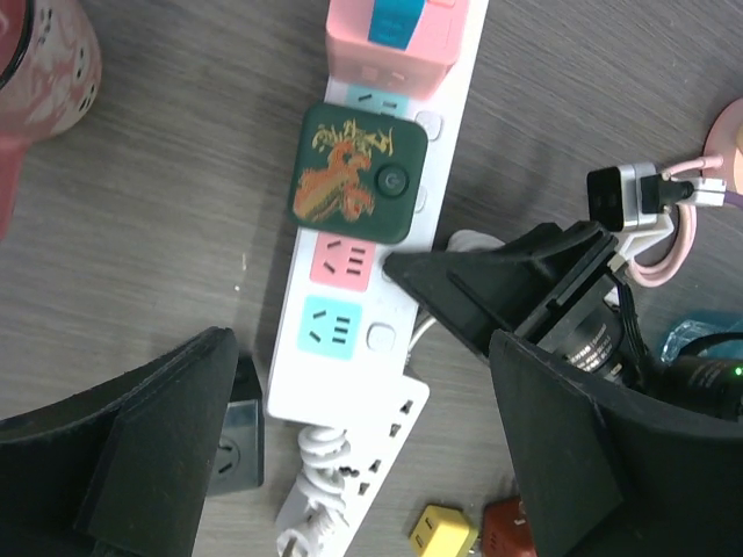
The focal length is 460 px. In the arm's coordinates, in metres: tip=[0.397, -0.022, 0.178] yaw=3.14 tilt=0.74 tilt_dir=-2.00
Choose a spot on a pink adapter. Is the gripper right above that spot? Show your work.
Pink adapter: at (388, 36)
Going straight down, the gripper lands at: (290, 273)
Error right in the picture ≈ 0.030 m
Error up in the picture ≈ 0.106 m
Picture right, in the arm's axes = (cos(yaw), sin(yaw)) = (cos(3.14), sin(3.14)) = (-1.000, 0.002)
Picture up, in the arm's axes = (-sin(yaw), cos(yaw)) = (-0.002, -1.000)
Move = error right × picture right + error up × picture up = 0.030 × (-1.000, 0.002) + 0.106 × (-0.002, -1.000) = (-0.030, -0.106) m
Goal = tip + move = (0.397, -0.022) + (-0.030, -0.106) = (0.367, -0.128) m
Distance to move = √((-0.030)² + (-0.106)²) = 0.110 m
Lined up (within 0.02 m)? 0.110 ≥ 0.02, so no
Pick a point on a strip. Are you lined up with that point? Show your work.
Strip: at (348, 325)
Going straight down, the gripper lands at: (290, 273)
Error right in the picture ≈ 0.031 m
Error up in the picture ≈ -0.032 m
Picture right, in the arm's axes = (cos(yaw), sin(yaw)) = (cos(3.14), sin(3.14)) = (-1.000, 0.002)
Picture up, in the arm's axes = (-sin(yaw), cos(yaw)) = (-0.002, -1.000)
Move = error right × picture right + error up × picture up = 0.031 × (-1.000, 0.002) + (-0.032) × (-0.002, -1.000) = (-0.031, 0.032) m
Goal = tip + move = (0.397, -0.022) + (-0.031, 0.032) = (0.366, 0.010) m
Distance to move = √((-0.031)² + 0.032²) = 0.045 m
Lined up (within 0.02 m)? 0.045 ≥ 0.02, so no
